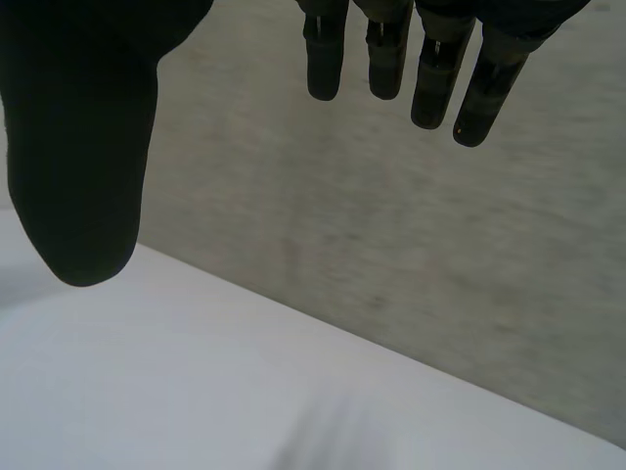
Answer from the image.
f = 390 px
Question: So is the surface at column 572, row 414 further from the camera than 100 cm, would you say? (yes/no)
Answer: no

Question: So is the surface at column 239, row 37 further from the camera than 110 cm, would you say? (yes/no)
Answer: no

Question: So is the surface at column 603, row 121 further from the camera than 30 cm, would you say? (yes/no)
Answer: yes

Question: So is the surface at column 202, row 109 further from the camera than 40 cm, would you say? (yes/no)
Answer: yes

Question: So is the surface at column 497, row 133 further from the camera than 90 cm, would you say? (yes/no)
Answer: no

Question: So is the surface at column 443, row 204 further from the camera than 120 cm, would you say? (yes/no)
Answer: no

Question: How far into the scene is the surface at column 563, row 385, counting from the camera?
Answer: about 60.3 cm

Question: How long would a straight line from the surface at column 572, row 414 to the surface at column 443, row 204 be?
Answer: about 38.8 cm

